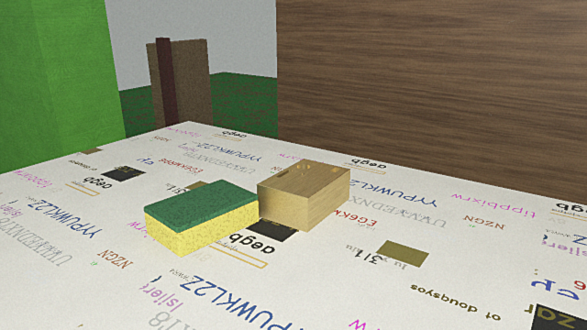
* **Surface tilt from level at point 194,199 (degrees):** 0°
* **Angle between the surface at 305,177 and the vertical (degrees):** 90°
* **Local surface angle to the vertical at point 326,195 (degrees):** 0°
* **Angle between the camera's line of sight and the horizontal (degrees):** 21°
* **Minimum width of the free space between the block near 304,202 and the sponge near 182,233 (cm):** 0.6 cm
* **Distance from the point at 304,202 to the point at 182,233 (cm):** 12.2 cm
